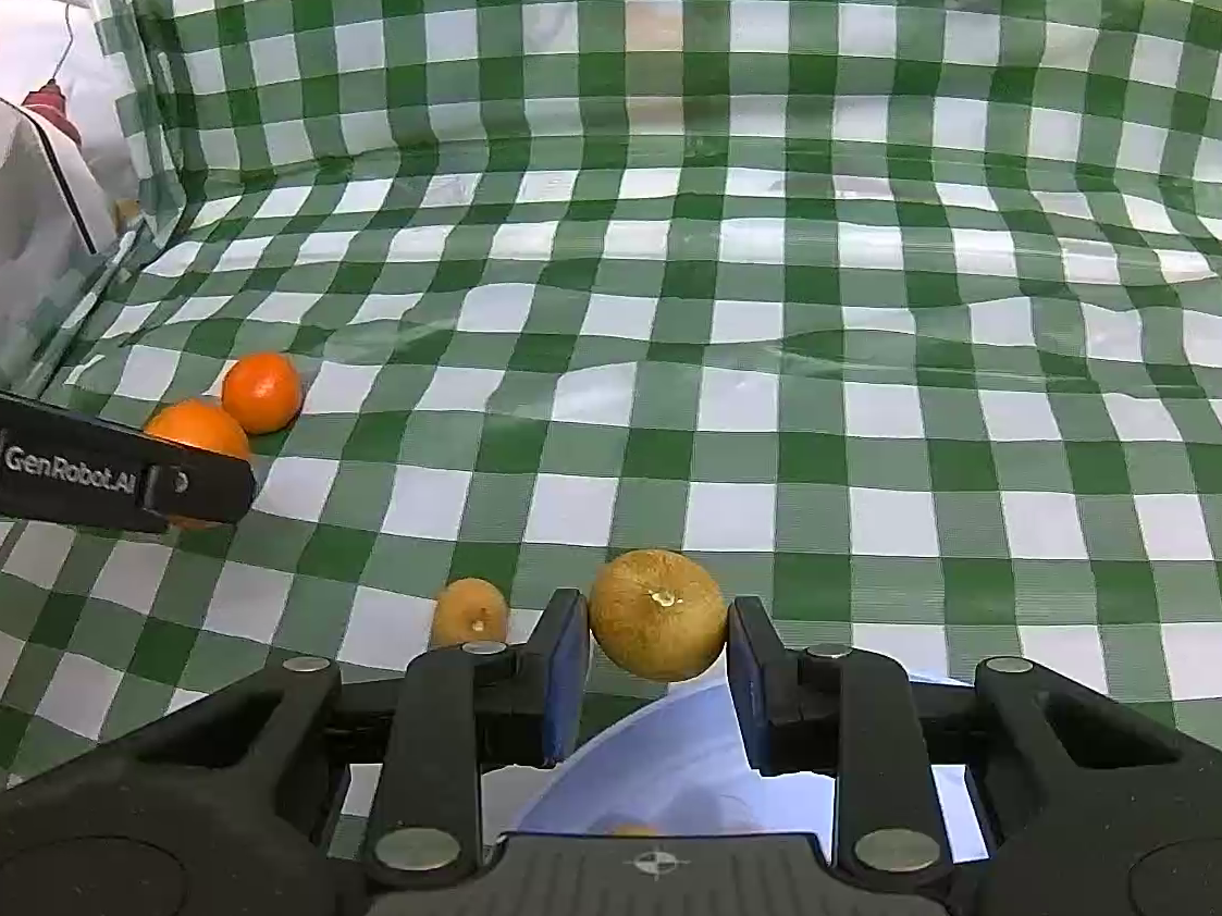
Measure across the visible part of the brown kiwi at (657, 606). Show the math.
Real span ≈ 2.4 cm
Opposite edges: (650, 681), (663, 550)
Span in the image = √((663 - 650)² + (681 - 550)²) = 132 px
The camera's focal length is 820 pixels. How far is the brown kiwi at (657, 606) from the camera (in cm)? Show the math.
Depth = focal length × real span / span in the image = 820 × 2.4 / 132 = 14.9 cm
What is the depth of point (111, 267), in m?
0.438
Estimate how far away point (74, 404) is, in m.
0.353
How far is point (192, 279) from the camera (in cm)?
44.5
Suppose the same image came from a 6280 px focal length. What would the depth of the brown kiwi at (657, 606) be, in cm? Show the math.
Depth = focal length × real span / span in the image = 6280 × 2.4 / 132 = 114.2 cm
